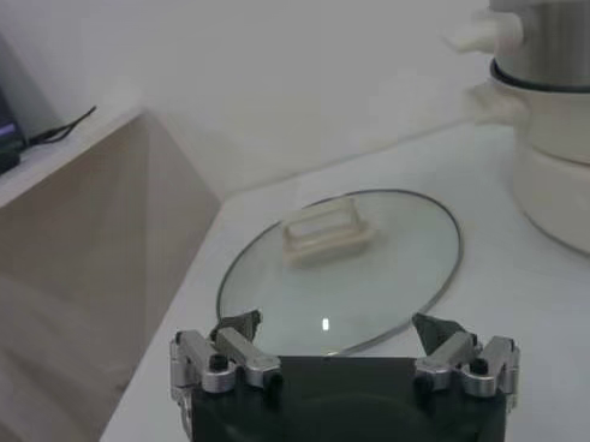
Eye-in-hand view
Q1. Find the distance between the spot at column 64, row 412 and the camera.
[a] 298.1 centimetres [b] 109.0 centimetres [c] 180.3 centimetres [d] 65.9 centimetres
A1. b

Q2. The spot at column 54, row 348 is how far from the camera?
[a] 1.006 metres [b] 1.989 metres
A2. a

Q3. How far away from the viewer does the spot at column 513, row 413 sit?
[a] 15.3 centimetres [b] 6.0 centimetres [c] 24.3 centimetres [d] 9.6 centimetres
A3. c

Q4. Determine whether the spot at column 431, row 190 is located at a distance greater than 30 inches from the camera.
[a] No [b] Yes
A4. a

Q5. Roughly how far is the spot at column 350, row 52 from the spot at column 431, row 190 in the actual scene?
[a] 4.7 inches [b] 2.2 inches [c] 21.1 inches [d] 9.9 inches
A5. d

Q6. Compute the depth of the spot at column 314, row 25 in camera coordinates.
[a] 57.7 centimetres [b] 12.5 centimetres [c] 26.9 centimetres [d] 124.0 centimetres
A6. a

